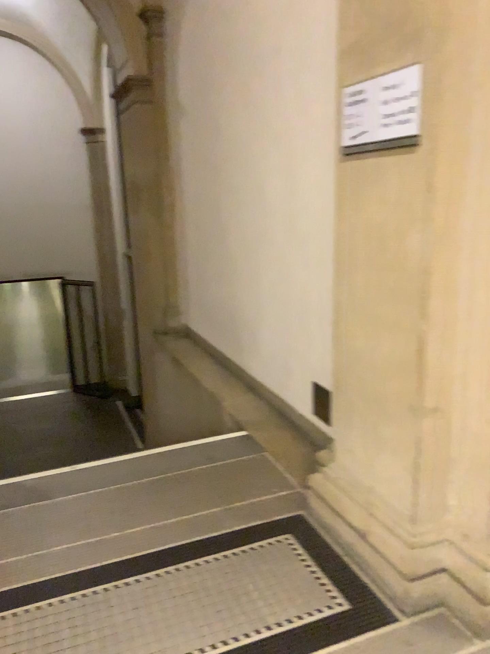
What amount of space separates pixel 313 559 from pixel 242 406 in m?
1.72

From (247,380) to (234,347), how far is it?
0.30 meters

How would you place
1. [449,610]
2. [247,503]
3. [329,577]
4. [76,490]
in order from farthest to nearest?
[76,490], [247,503], [329,577], [449,610]

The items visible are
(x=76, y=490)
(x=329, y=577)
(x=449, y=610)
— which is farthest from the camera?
(x=76, y=490)

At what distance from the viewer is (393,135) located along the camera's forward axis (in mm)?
1757

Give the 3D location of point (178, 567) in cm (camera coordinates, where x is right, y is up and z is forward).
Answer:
(-27, -97, 218)

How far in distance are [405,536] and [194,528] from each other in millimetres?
933

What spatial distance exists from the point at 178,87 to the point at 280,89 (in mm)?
2254

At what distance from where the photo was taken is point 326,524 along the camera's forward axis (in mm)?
2320

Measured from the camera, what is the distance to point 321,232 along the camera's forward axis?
9.25 feet

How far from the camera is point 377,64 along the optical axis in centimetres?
180

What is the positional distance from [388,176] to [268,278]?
5.82ft

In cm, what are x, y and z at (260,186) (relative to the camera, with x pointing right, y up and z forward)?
(9, 89, 350)

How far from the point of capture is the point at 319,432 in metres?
3.15

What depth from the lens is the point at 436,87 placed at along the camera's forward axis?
163 cm

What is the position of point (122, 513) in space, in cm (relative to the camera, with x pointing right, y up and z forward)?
(-58, -89, 256)

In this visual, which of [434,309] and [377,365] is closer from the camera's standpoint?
[434,309]

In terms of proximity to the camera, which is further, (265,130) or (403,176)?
(265,130)

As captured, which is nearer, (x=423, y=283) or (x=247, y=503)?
(x=423, y=283)

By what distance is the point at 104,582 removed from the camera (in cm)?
211

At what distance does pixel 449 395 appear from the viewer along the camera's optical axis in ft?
6.10

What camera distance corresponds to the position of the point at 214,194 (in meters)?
4.34

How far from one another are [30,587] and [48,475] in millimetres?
848
